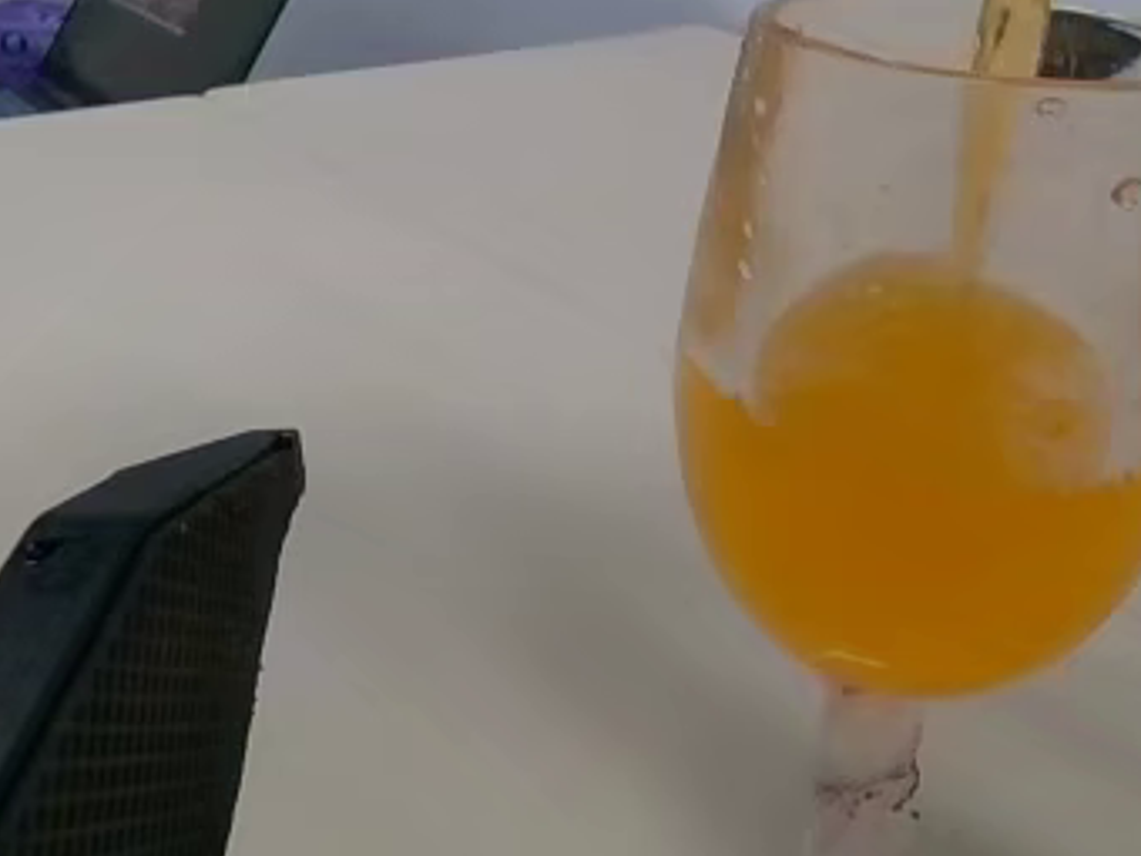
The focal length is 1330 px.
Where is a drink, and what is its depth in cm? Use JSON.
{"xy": [914, 511], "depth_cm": 16.7}
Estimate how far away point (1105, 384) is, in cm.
16.5
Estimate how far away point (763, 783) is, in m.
0.29
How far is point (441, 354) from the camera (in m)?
0.46
